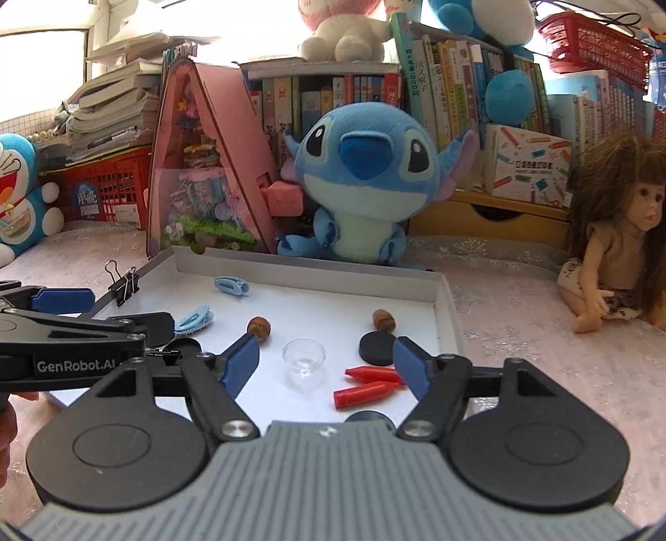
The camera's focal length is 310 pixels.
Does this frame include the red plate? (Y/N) N
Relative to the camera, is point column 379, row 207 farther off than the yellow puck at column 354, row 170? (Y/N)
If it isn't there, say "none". none
